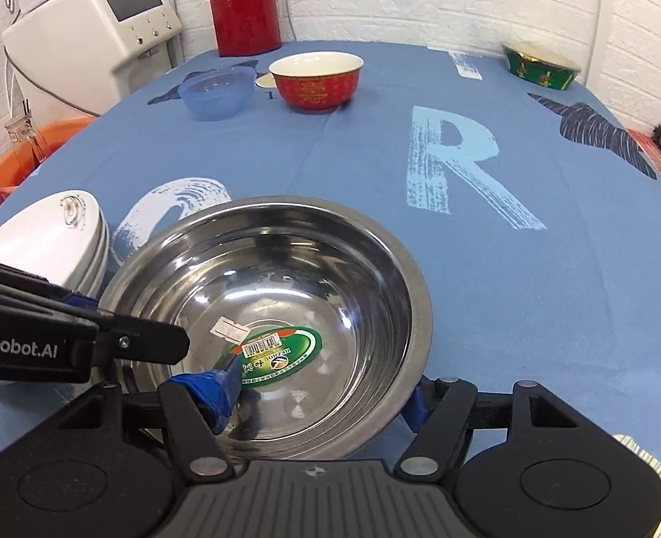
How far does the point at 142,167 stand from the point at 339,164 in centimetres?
21.2

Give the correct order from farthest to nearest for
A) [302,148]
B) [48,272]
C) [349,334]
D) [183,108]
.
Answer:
[183,108]
[302,148]
[48,272]
[349,334]

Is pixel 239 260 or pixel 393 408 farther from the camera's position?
pixel 239 260

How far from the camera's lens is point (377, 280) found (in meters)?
0.15

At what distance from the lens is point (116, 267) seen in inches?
9.45

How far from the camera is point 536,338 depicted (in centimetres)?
18.6

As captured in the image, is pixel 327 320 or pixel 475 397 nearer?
pixel 475 397

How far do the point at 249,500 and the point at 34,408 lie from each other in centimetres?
21.9

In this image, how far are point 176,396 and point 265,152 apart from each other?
0.29 meters

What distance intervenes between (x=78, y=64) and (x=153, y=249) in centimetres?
77.1

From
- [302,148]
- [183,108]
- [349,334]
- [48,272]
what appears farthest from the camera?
[183,108]

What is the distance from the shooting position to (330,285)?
0.17 meters

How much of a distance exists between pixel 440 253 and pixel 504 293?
0.05 metres

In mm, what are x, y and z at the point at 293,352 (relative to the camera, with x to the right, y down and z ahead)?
(-16, 37, 156)

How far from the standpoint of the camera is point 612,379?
16.1cm

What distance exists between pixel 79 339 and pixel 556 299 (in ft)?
0.82

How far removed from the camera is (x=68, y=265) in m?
0.23

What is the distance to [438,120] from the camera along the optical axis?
37.1 centimetres

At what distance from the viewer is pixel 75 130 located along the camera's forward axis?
68.6cm

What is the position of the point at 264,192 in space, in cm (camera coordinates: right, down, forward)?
(-5.4, -6.3, 28.8)

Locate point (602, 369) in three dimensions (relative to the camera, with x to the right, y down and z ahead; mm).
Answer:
(167, 60, 167)

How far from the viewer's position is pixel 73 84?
0.60 meters

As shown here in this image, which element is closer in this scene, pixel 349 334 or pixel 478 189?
pixel 349 334
